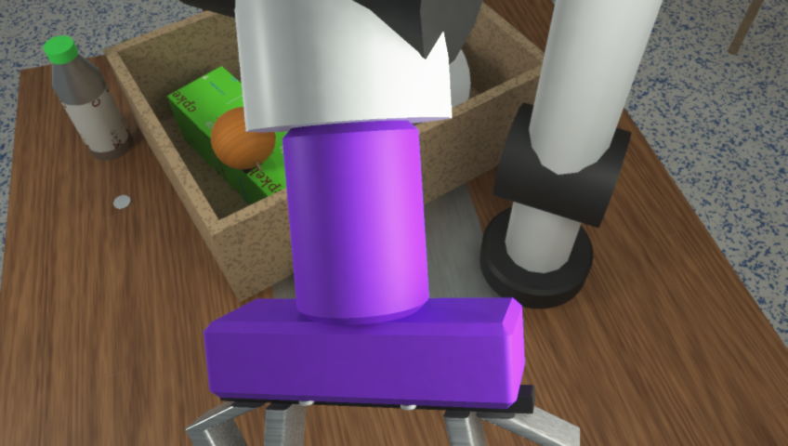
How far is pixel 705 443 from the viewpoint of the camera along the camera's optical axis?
58.8 cm

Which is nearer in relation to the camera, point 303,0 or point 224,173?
point 303,0

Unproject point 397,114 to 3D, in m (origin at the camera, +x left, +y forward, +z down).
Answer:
(-0.001, 0.185, -0.030)

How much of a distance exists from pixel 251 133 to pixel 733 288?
0.512 meters

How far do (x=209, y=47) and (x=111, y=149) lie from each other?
168 millimetres

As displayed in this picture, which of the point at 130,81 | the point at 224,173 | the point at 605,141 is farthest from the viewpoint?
the point at 224,173

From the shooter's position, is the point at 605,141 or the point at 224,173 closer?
the point at 605,141

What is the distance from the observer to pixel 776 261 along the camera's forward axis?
1.568 meters

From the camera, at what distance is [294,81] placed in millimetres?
182

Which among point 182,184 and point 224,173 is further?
point 224,173

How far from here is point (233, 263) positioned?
2.061 feet

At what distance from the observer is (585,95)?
46.1cm

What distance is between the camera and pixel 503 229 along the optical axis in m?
0.684

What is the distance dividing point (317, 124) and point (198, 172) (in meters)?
0.620

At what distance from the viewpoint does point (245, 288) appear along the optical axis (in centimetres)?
66.8

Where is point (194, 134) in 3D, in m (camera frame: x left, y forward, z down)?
(0.227, 0.755, -0.101)

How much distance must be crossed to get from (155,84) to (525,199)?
477 millimetres

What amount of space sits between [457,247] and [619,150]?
0.235 meters

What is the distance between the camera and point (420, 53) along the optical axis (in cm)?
18.7

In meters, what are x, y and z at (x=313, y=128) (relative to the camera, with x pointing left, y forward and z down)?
(0.024, 0.196, -0.028)

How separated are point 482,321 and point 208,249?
1.875ft

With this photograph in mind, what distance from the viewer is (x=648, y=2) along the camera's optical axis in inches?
15.78

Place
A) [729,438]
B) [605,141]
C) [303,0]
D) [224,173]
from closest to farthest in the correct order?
[303,0] < [605,141] < [729,438] < [224,173]
